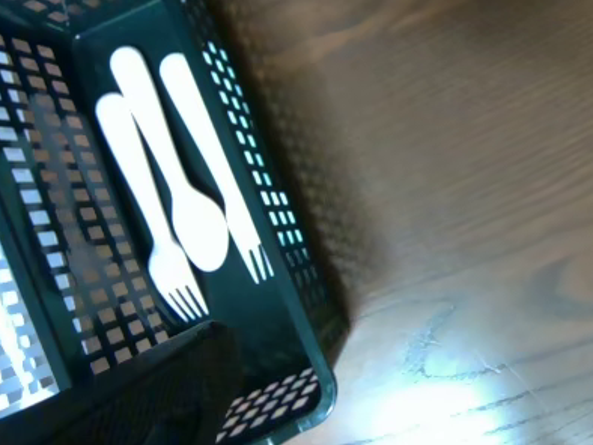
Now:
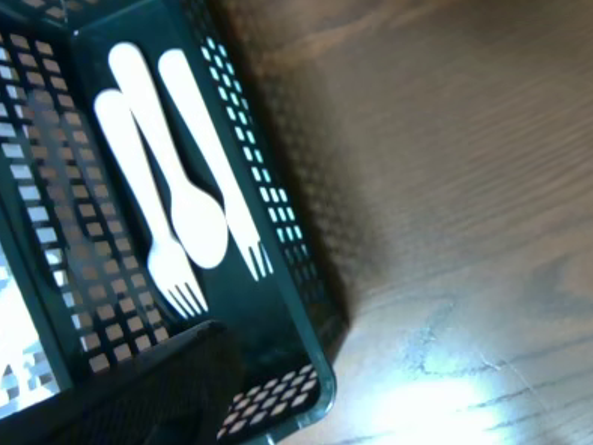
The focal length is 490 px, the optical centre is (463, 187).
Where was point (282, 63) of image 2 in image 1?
[282, 68]
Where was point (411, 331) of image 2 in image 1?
[412, 334]
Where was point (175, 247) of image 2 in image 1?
[176, 250]
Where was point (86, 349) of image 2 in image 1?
[87, 352]
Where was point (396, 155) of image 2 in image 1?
[396, 159]
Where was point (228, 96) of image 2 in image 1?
[229, 101]
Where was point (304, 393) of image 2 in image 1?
[305, 396]
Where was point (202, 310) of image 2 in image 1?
[203, 313]
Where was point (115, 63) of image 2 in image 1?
[116, 67]
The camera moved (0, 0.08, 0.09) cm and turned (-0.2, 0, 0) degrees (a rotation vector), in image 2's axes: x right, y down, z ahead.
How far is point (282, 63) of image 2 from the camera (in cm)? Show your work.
In image 1: (282, 68)
Lens distortion: small
Without the rotation = (282, 68) rotated by (0.2, 0, 0) degrees = (282, 66)
Disparity in y = 66 − 63 = 3 px, too small to triangulate
Estimated depth ≈ 32.3 cm
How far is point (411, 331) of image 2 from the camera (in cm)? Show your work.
In image 1: (412, 334)
Lens distortion: small
Without the rotation = (412, 334) rotated by (0.2, 0, 0) degrees = (412, 332)
Disparity in x = 412 − 411 = 1 px, too small to triangulate
Estimated depth ≈ 31.8 cm
